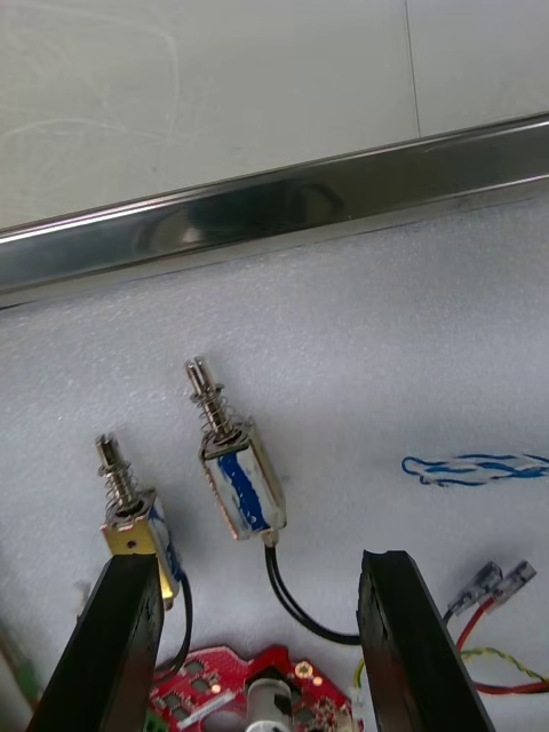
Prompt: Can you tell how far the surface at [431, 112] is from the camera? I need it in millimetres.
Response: 111 mm

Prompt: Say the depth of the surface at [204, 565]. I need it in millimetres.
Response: 150 mm

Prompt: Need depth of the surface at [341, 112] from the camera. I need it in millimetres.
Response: 110 mm

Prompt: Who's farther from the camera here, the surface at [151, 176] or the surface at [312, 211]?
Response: the surface at [151, 176]

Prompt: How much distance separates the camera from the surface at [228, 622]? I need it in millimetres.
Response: 159 mm

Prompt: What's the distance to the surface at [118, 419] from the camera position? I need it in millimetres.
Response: 131 mm

